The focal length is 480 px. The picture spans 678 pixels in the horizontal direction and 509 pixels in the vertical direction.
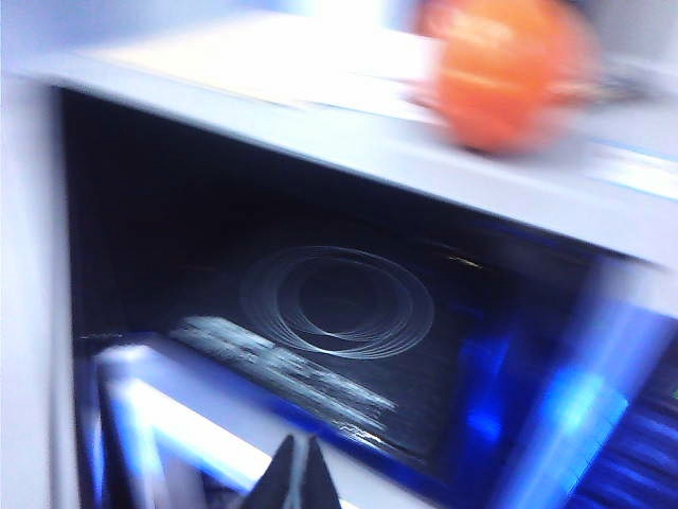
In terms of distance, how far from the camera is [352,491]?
358 millimetres

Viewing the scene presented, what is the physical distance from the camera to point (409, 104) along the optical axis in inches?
11.71

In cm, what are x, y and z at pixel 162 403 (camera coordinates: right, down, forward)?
(-15.8, 13.1, 42.1)

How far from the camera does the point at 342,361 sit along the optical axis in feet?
1.364

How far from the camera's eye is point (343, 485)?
361mm

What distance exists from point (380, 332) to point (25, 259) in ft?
0.938

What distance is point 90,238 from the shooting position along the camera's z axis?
0.359m

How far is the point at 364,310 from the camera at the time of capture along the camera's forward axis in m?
0.471

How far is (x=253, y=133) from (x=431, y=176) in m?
0.094

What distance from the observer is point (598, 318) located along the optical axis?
0.199 meters

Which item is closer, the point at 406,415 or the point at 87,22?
the point at 406,415

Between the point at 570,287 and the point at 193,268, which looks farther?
the point at 193,268

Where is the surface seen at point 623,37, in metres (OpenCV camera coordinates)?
(0.369, -0.285, 0.639)

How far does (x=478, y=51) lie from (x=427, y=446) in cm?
27.1

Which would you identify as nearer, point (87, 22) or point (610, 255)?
point (610, 255)

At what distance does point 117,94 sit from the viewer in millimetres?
274

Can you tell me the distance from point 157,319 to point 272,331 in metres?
0.104

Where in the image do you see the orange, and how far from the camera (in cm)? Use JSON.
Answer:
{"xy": [502, 75], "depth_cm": 22.5}
